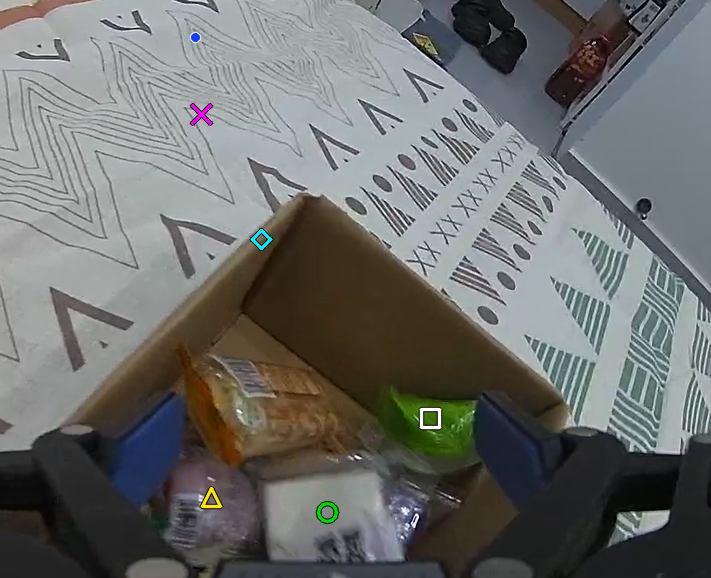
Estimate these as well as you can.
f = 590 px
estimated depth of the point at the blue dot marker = 43.2 cm
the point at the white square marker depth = 26.4 cm
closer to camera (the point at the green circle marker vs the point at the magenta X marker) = the point at the green circle marker
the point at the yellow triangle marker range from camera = 20.6 cm
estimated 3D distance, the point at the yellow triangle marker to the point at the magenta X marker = 27.1 cm
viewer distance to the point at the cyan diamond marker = 22.0 cm
